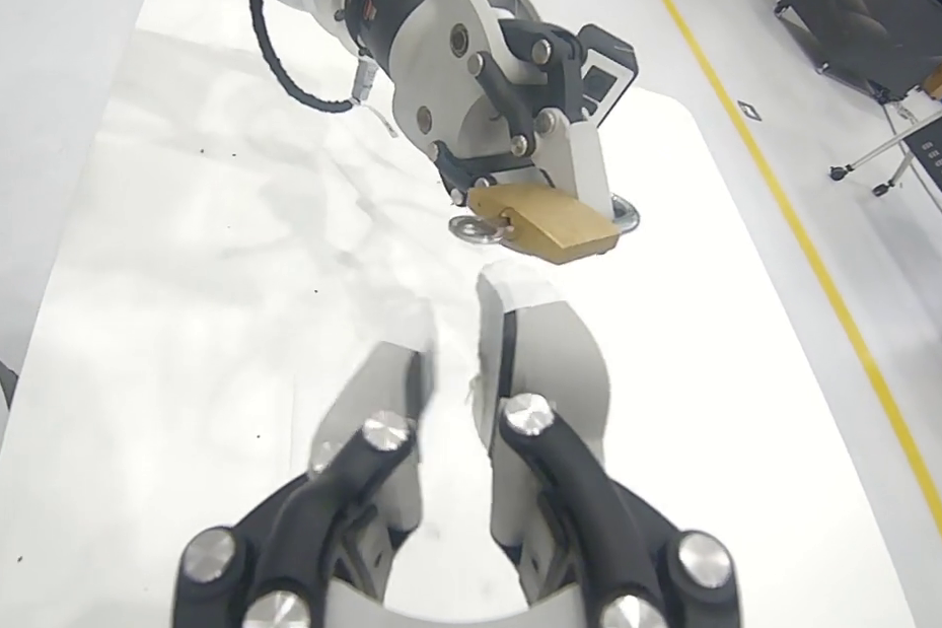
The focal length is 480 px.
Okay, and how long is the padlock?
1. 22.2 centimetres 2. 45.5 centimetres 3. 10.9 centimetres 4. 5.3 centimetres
4.

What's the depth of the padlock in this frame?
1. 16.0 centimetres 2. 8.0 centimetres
1.

